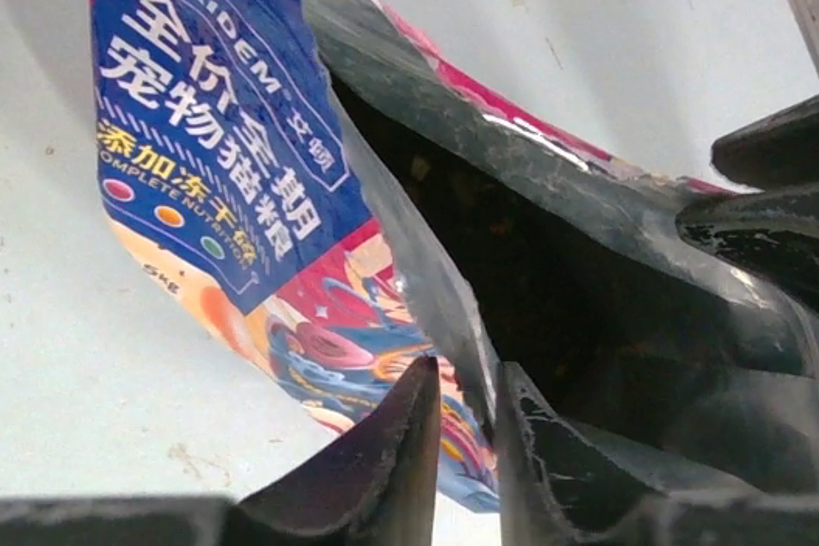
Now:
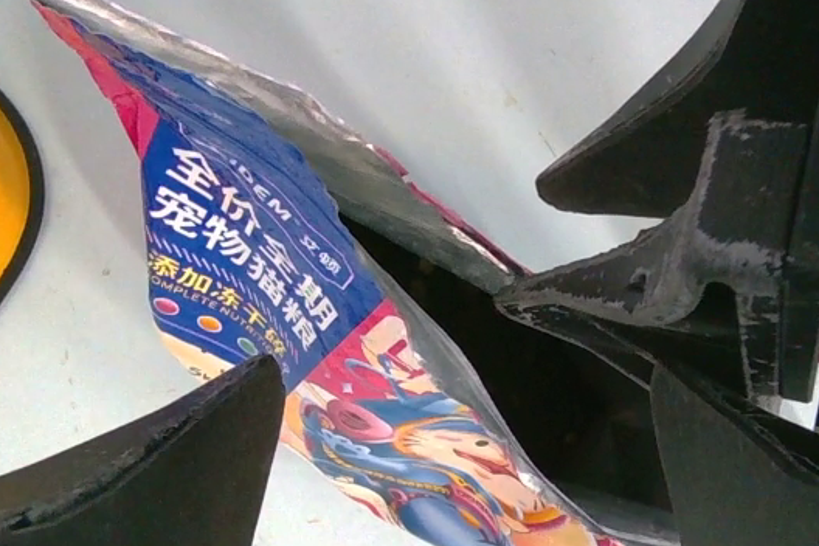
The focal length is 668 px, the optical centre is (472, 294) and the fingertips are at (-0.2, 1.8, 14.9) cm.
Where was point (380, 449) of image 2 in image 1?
[356, 375]
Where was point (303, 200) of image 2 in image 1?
[298, 61]
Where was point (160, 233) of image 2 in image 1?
[113, 98]
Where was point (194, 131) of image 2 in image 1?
out of view
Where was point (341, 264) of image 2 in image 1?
[335, 156]
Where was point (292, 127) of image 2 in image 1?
out of view
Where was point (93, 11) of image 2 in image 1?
out of view
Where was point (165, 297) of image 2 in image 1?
[117, 178]
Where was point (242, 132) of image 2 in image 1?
out of view
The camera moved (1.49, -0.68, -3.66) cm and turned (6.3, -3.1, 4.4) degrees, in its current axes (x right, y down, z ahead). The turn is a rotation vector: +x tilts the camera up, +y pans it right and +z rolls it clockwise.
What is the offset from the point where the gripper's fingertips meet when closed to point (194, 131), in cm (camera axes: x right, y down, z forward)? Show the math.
Same point in image 1: out of view, so can't triangulate
Depth by eye ≈ 20.0 cm
Right of the camera = (x - centre x) * depth / focal length = (194 - 472) * 20.0 / 668 = -8.3 cm
Down from the camera = (y - centre y) * depth / focal length = (131 - 294) * 20.0 / 668 = -4.9 cm
Offset = (right, down, depth) - fingertips = (-8.3, -4.9, 20.0) - (-0.2, 1.8, 14.9) = (-8.1, -6.7, 5.1) cm
Between the fingers? no
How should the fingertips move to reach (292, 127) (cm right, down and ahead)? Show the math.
Same point in image 1: out of view, so can't triangulate
Depth by eye ≈ 16.6 cm
Right of the camera = (x - centre x) * depth / focal length = (292 - 472) * 16.6 / 668 = -4.5 cm
Down from the camera = (y - centre y) * depth / focal length = (127 - 294) * 16.6 / 668 = -4.2 cm
Offset = (right, down, depth) - fingertips = (-4.5, -4.2, 16.6) - (-0.2, 1.8, 14.9) = (-4.3, -6.0, 1.7) cm
Between the fingers? no
